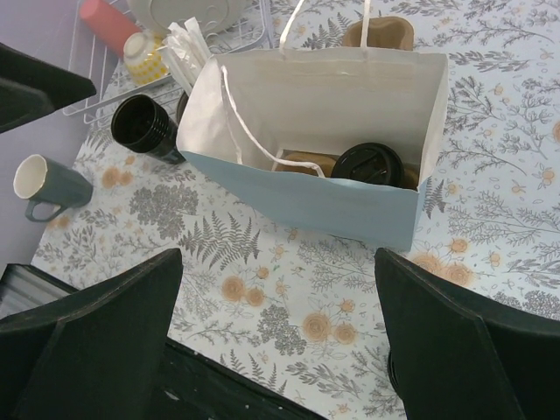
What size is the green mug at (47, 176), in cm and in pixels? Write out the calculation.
Physical size ≈ 11.5 cm
Endpoints: (38, 155), (63, 211)
Apparent size = sqrt((63 - 38)^2 + (211 - 155)^2) = 61 px
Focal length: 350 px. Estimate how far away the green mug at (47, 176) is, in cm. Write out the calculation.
Distance = focal length * physical size / apparent size = 350 * 11.5 / 61 = 66.0 cm
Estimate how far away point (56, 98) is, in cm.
27.6
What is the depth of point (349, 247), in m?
0.511
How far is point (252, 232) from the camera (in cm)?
56.7
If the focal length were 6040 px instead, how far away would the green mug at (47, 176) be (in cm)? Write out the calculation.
Distance = focal length * physical size / apparent size = 6040 * 11.5 / 61 = 1138.7 cm
